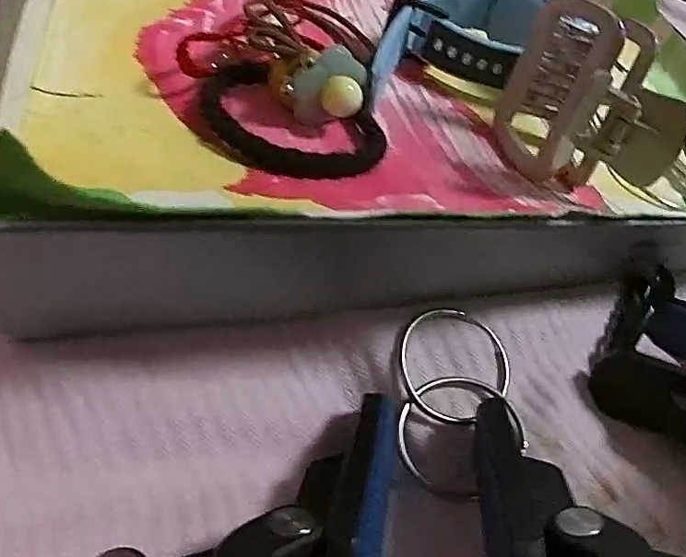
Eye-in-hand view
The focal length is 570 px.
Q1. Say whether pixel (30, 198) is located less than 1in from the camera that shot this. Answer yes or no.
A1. no

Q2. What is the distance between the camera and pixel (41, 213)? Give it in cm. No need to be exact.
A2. about 8cm

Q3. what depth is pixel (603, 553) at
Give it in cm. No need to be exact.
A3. about 6cm

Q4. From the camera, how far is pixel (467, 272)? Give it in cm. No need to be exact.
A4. about 12cm

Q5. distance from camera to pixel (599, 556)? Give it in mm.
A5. about 64mm

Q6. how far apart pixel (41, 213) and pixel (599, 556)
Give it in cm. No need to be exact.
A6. about 9cm

